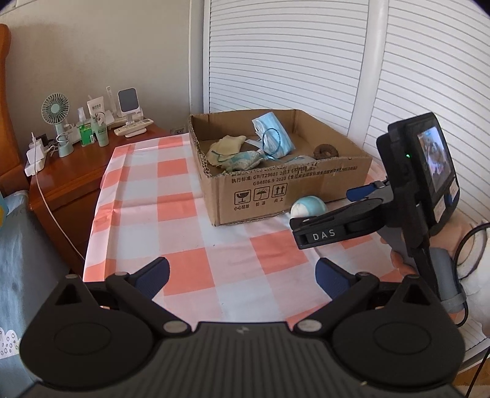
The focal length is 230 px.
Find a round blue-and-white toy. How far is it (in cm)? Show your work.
Pixel: (308, 207)
Opposite edges: (290, 208), (325, 204)
Size in pixels = √((325 − 290)² + (208 − 204)²) = 35 px
True size ≈ 4.4 cm
Distance from the camera = focal length × true size / size in pixels = 230 × 4.4 / 35 = 28.9 cm
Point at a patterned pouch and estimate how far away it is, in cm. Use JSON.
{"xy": [242, 161], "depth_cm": 33.0}
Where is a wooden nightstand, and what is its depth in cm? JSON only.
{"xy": [70, 181], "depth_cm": 46.3}
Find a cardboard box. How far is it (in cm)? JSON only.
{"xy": [276, 184], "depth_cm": 27.3}
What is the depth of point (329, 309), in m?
0.07
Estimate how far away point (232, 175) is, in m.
0.24
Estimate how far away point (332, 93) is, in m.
0.56
